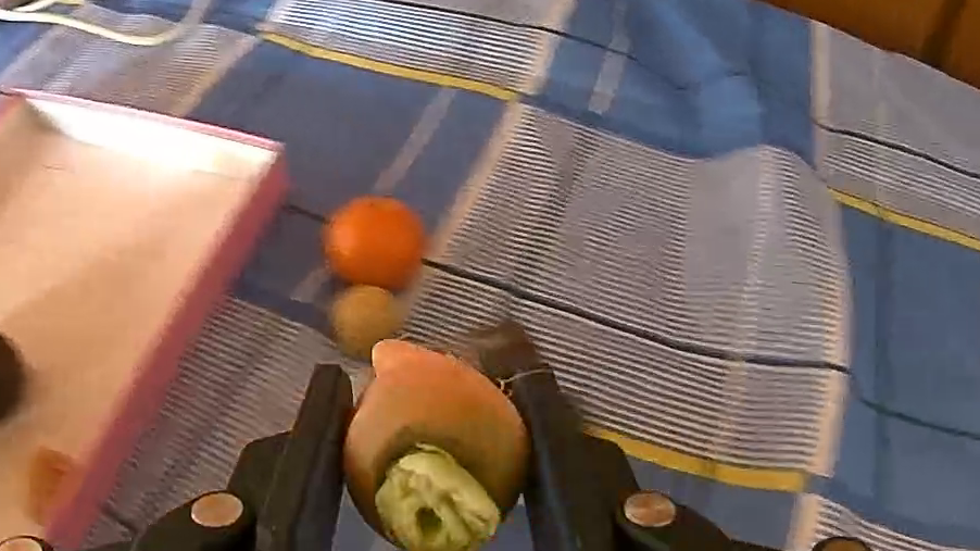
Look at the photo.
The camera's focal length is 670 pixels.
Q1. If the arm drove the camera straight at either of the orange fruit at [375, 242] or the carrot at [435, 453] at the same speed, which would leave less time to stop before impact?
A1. the carrot

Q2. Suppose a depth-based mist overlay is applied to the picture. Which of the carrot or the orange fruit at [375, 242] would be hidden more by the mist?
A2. the orange fruit

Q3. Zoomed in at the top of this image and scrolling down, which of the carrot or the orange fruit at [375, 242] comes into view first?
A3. the orange fruit

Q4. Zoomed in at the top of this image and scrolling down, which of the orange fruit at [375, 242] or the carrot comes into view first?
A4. the orange fruit

